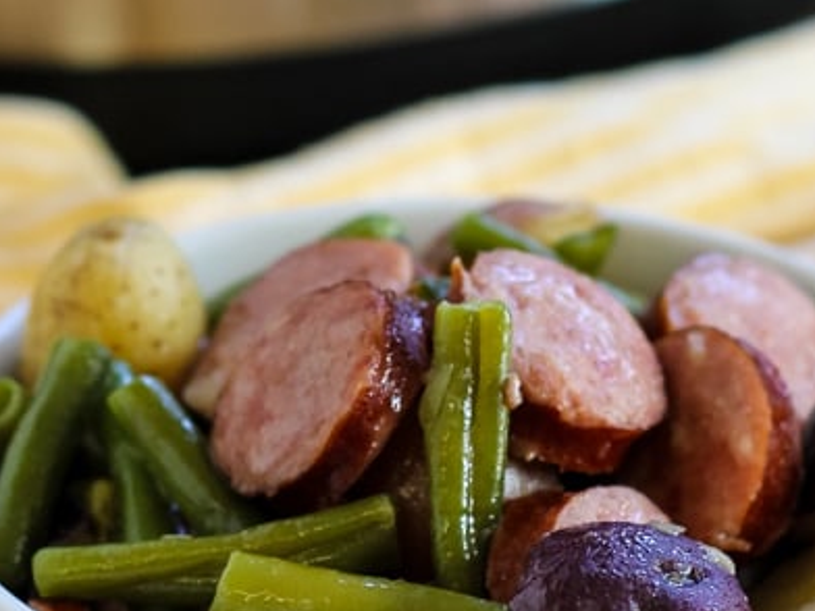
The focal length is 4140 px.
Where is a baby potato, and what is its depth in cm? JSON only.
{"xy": [117, 298], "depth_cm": 54.7}
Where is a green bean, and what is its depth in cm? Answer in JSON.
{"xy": [211, 553], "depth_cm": 50.9}
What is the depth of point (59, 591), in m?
0.51
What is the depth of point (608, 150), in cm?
70.9
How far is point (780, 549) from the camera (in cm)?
53.1
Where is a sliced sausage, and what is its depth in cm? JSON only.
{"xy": [319, 389], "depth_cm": 51.3}
